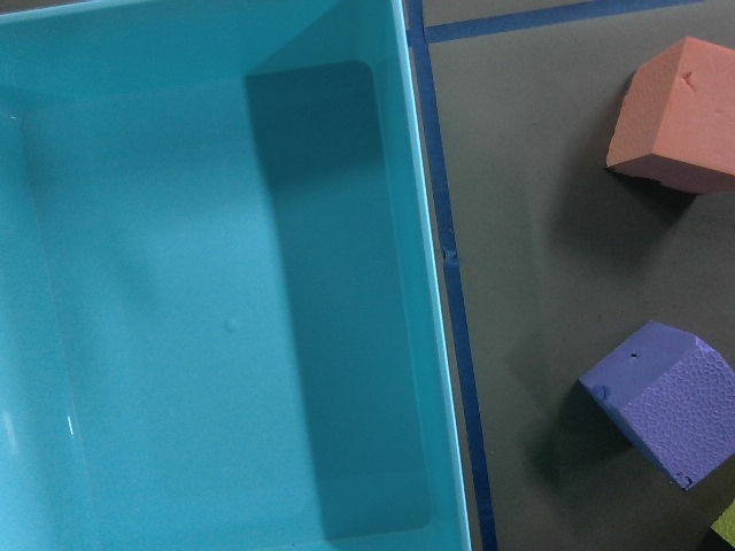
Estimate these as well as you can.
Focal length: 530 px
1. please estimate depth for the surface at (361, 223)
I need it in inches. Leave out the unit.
13.1
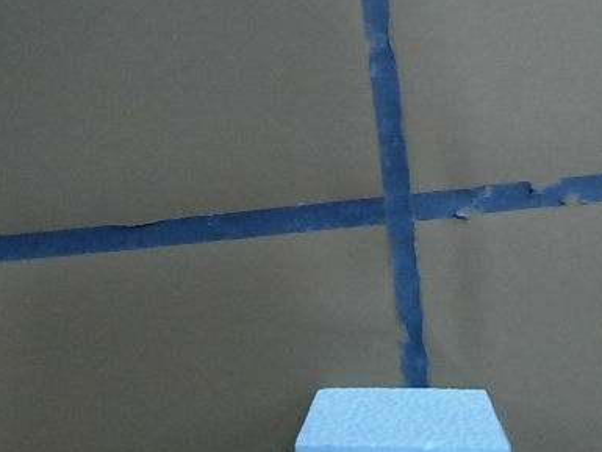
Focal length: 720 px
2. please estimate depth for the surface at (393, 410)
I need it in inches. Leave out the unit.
9.2
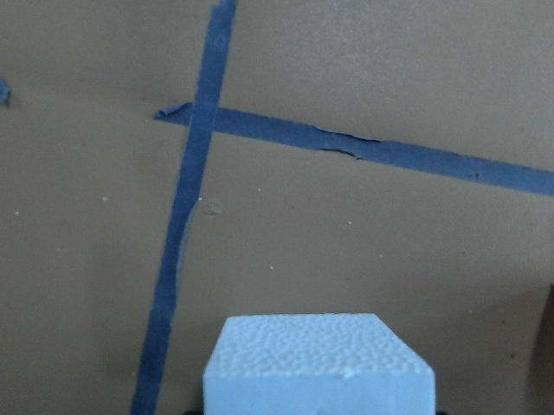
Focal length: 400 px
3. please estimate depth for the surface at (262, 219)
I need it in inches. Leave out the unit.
6.3
